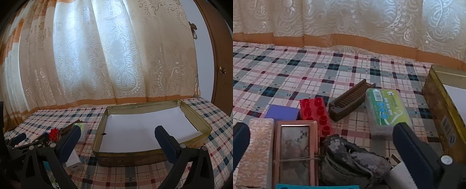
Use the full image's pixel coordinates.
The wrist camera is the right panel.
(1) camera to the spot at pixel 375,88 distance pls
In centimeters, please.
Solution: 30.1
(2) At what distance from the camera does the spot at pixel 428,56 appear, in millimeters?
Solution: 403
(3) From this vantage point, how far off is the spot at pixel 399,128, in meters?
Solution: 0.104
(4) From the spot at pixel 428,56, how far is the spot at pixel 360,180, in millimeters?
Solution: 369
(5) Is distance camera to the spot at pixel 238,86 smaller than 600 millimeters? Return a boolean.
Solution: True
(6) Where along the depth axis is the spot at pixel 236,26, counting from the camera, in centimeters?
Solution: 37.3
